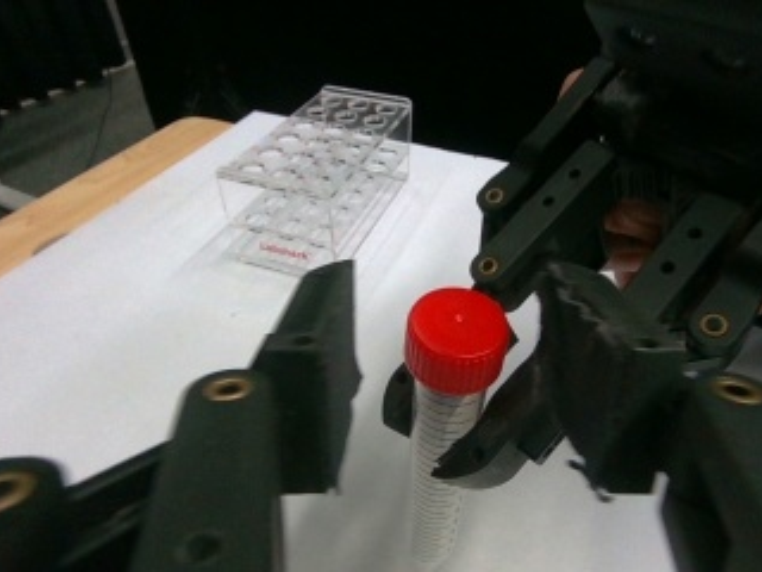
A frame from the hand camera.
Looking through the camera, the red cap is about 10.5 centimeters away.
The red cap is roughly 2.1 centimeters across.
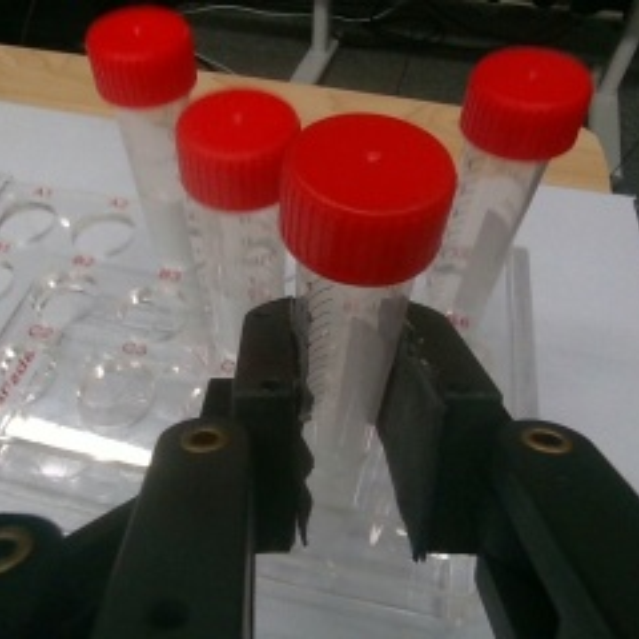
Looking through the camera, the red cap at 368,177 is about 5.4 centimeters away.
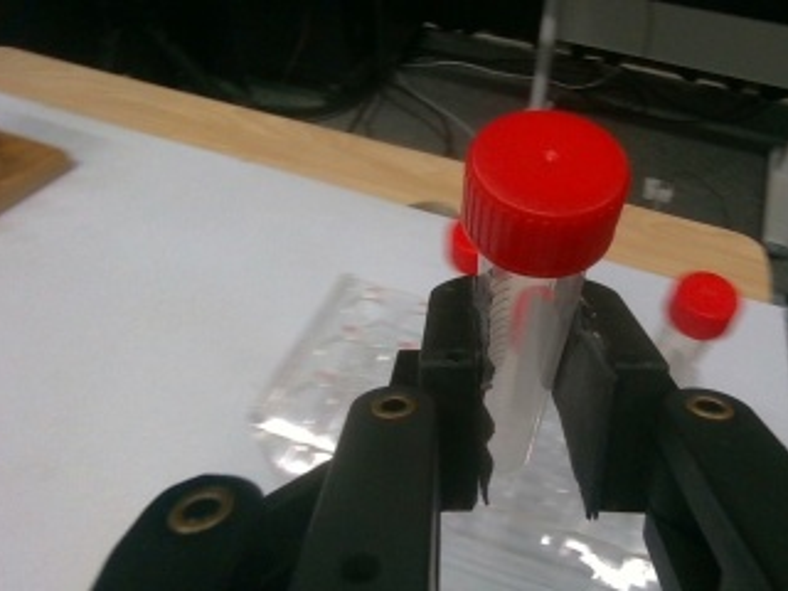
Looking through the camera, the red cap at 545,166 is about 5.4 centimeters away.
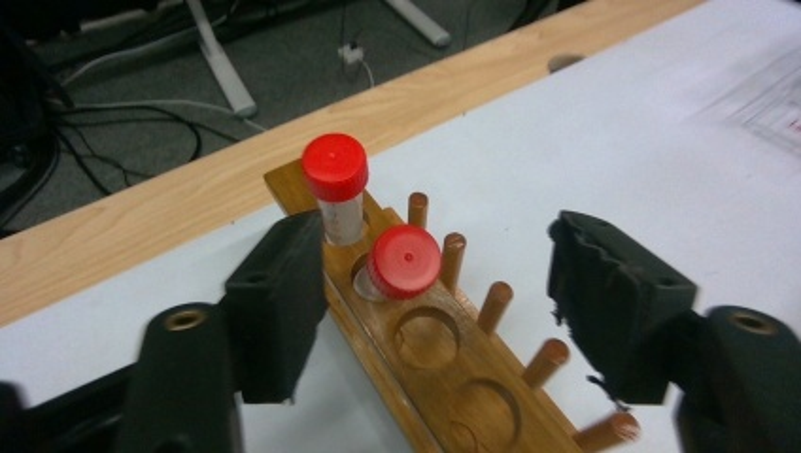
Looking through the camera, the red cap at 335,155 is about 13.0 centimeters away.
